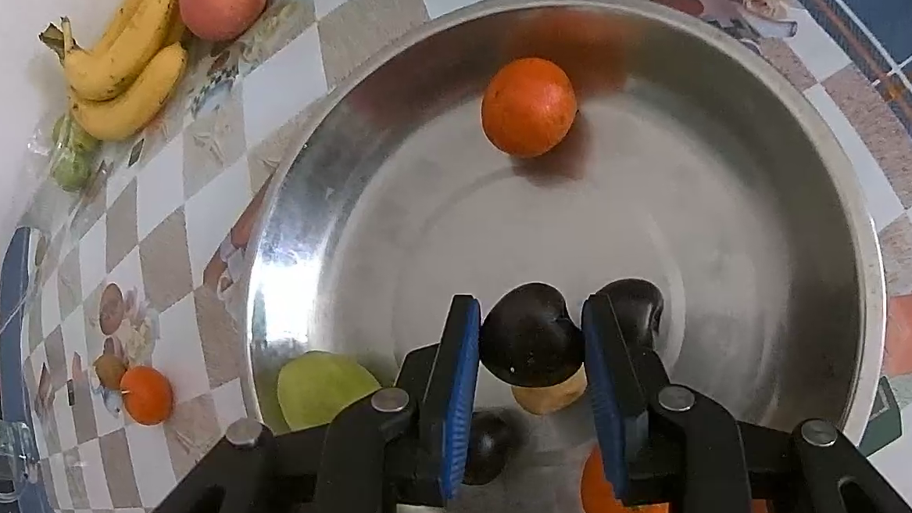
Set the gripper width for the orange at x=528, y=107: how wide is it (millimeters)?

37 mm

The orange at x=528, y=107 and the dark plum at x=532, y=343: which one is nearer to the camera?

the dark plum

Estimate the distance that separates the orange at x=528, y=107 and the dark plum at x=532, y=343. In millimeters, please.

84 mm

